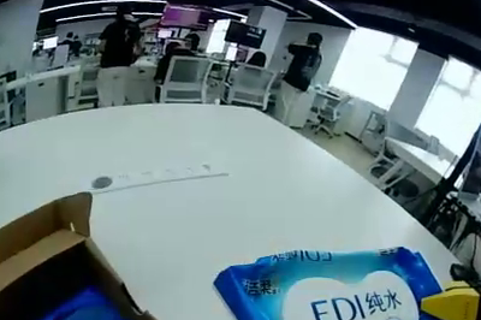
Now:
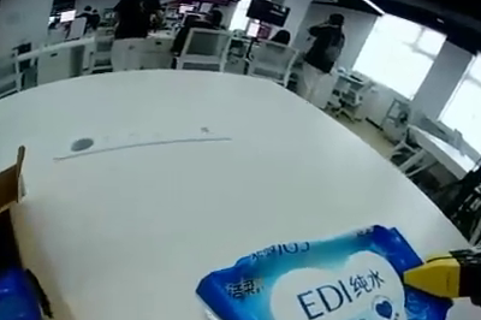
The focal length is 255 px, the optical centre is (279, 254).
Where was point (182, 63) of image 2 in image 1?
[165, 91]
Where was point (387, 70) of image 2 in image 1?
[363, 83]
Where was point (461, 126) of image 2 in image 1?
[437, 132]
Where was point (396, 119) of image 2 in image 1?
[374, 131]
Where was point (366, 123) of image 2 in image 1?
[345, 137]
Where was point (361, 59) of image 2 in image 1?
[336, 74]
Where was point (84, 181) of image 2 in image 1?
[113, 215]
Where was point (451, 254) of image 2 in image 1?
moved
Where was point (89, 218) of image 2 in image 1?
[126, 247]
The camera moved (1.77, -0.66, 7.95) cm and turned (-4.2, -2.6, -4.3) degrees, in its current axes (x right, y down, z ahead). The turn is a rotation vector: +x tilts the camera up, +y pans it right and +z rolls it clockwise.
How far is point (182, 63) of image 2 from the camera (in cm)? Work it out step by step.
In image 1: (165, 91)
Lens distortion: too large to triangulate
Depth by eye ≈ 178.7 cm
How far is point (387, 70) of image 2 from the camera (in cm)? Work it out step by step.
In image 1: (363, 83)
Lens distortion: too large to triangulate
Depth by eye ≈ 377.5 cm
